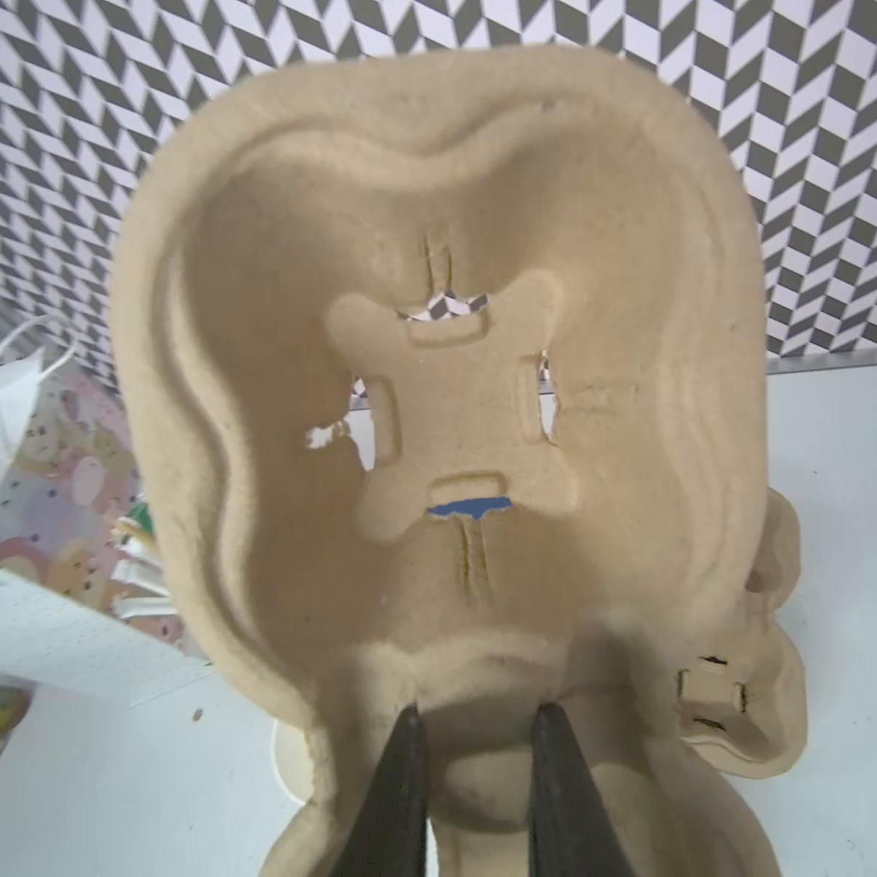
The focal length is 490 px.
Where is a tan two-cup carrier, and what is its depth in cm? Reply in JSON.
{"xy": [446, 416], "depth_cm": 12.6}
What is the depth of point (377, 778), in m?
0.073
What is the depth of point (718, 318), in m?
0.089
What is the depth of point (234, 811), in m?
0.432
